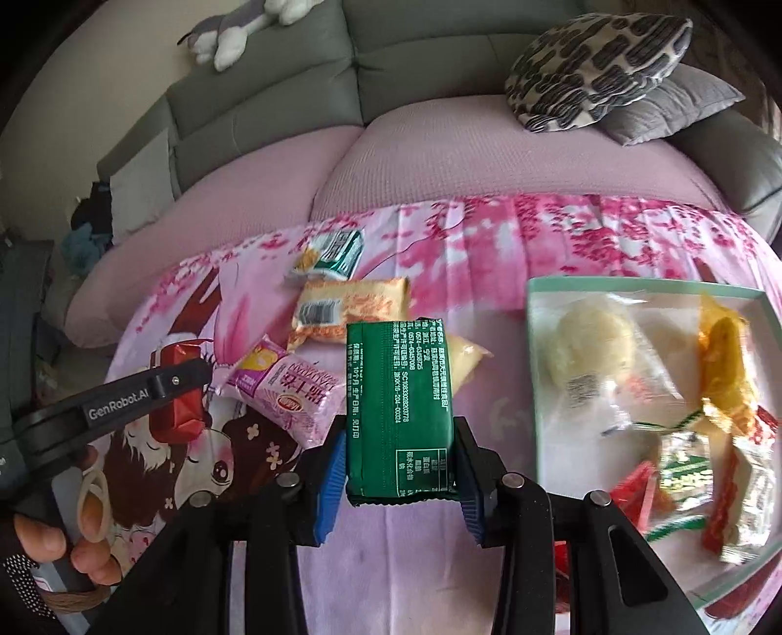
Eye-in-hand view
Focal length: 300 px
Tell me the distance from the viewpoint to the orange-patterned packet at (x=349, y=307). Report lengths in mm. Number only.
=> 210
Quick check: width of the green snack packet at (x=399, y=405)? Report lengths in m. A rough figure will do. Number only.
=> 0.04
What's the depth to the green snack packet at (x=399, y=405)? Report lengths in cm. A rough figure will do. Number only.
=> 11
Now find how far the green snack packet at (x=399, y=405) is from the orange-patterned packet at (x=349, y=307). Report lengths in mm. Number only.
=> 119
